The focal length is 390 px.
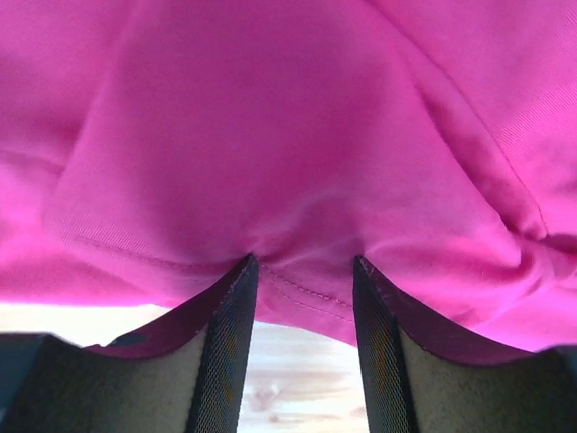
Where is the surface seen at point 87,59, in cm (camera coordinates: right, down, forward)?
(-5.2, -4.1, 10.3)

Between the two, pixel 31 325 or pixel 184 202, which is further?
pixel 31 325

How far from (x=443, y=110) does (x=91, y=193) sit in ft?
0.369

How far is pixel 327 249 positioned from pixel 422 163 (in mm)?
45

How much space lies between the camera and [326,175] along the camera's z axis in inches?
4.99

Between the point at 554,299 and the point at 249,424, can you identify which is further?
the point at 249,424

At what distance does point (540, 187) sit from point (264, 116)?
0.335ft

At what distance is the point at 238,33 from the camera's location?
10.0 cm

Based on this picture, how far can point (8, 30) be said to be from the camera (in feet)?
0.316

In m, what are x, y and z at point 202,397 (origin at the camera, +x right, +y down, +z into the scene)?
(-0.015, 0.033, 0.072)

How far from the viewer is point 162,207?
0.128 metres

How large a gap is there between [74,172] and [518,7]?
0.442ft

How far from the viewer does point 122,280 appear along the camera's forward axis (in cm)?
14.8

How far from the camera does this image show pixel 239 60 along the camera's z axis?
0.344ft

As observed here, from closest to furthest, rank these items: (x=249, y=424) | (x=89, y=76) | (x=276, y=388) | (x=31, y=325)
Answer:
(x=89, y=76), (x=31, y=325), (x=276, y=388), (x=249, y=424)

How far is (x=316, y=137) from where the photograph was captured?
0.395 feet

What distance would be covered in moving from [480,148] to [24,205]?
0.150 m

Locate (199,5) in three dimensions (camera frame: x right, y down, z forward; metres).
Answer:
(-0.021, -0.051, 0.095)

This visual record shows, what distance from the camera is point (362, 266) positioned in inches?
5.04

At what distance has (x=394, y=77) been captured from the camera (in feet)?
0.363

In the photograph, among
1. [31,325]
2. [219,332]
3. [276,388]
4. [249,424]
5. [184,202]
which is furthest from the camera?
[249,424]

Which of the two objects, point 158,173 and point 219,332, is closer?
point 219,332

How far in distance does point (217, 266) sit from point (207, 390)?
70mm
